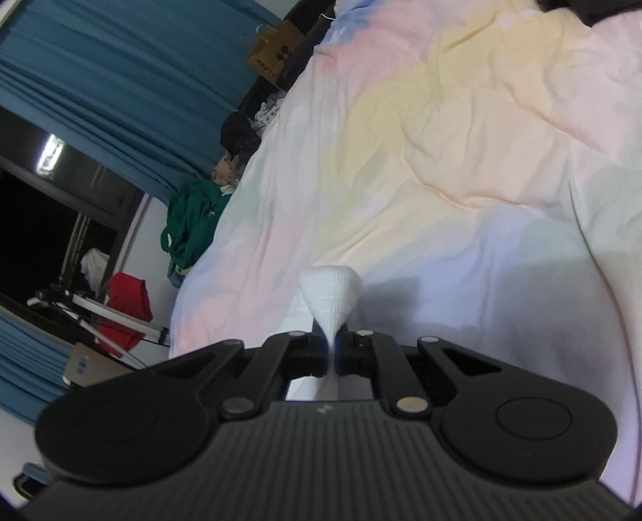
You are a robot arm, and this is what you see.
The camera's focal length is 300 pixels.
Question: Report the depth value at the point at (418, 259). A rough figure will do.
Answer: It's roughly 23 cm from the lens.

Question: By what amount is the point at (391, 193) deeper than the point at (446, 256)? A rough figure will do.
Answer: The point at (391, 193) sits 8 cm further back.

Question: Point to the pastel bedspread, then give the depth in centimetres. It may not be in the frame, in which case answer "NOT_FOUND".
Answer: (462, 160), 24 cm

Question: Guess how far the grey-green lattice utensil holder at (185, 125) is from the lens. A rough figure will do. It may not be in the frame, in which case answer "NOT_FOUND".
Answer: NOT_FOUND

